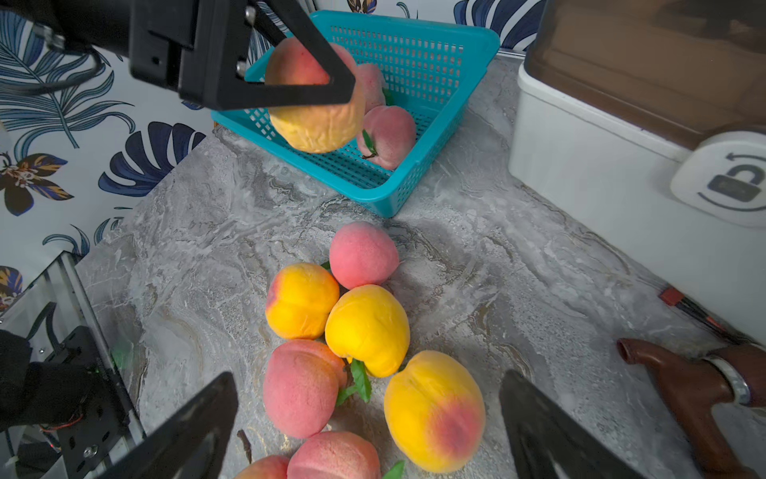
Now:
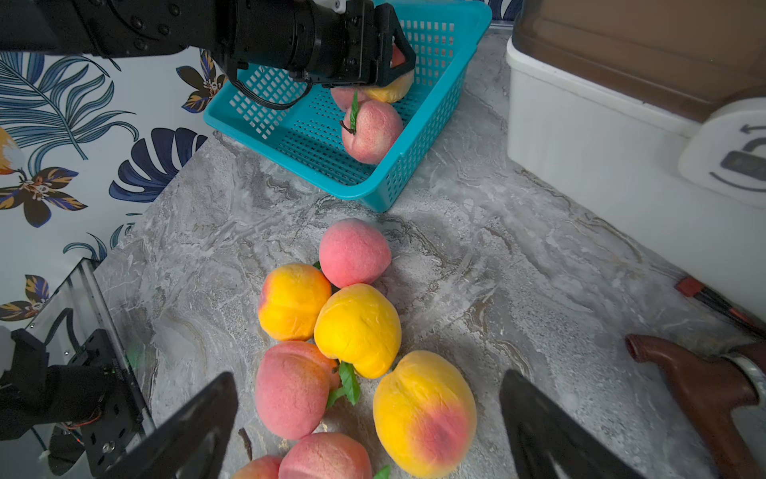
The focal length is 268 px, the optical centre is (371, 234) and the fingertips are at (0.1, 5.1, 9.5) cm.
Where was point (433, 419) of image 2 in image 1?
[448, 414]
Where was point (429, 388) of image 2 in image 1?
[444, 385]
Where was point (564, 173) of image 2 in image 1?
[565, 190]
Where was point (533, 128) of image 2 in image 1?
[537, 146]
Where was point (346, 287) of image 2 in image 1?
[357, 287]
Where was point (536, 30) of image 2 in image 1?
[546, 59]
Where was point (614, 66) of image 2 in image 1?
[617, 96]
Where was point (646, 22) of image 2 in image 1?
[647, 60]
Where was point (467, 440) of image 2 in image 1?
[478, 435]
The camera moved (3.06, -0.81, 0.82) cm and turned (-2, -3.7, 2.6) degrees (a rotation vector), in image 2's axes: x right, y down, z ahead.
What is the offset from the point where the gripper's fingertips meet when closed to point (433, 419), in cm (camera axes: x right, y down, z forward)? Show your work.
Same point in image 1: (448, 414)
Lens distortion: small
Without the rotation = (448, 414) rotated by (2, 3.7, -2.6) degrees = (473, 400)
Shift in x = 473 - 433 = 40 px
Pixels from centre = 473 - 371 = 102 px
Depth = (focal length × move right - pixels from centre × move ahead) / shift = (268 × 3.06 - 102 × 0.82) / 40 = (820.08 - 83.64) / 40 = 736.44 / 40 = 18.4 cm
Right of the camera ≈ 4.3 cm
Down from the camera ≈ 11.9 cm
Offset = (right, down, depth) - fingertips = (4.3, 11.9, 18.4) - (0.1, 5.1, 9.5) = (4.2, 6.8, 8.9) cm
Between the fingers? no
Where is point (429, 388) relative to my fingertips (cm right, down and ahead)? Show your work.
Same point in image 1: (444, 385)
Lens distortion: small
Without the rotation = (444, 385) rotated by (2, 3.7, -2.6) degrees = (468, 372)
Shift in x = 468 - 429 = 39 px
Pixels from centre = 468 - 371 = 97 px
Depth = (focal length × move right - pixels from centre × move ahead) / shift = (268 × 3.06 - 97 × 0.82) / 39 = (820.08 - 79.54) / 39 = 740.54 / 39 = 19.0 cm
Right of the camera ≈ 4.1 cm
Down from the camera ≈ 10.2 cm
Offset = (right, down, depth) - fingertips = (4.1, 10.2, 19.0) - (0.1, 5.1, 9.5) = (4.0, 5.1, 9.5) cm
Between the fingers? no
